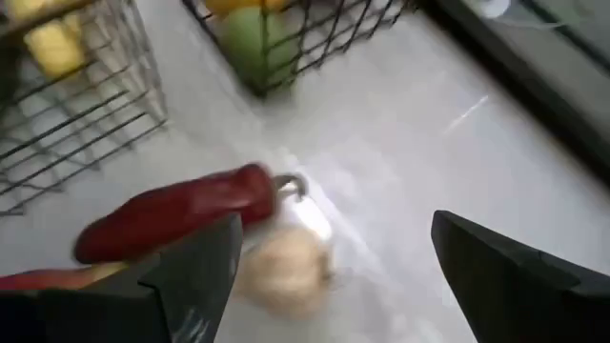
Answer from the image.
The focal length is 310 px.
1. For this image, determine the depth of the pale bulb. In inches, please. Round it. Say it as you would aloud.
Six inches
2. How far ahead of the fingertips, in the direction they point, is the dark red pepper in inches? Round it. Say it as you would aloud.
Two inches
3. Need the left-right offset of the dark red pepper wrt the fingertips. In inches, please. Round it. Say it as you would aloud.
Three inches left
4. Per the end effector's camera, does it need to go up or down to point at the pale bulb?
Down
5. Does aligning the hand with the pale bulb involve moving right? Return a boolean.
False
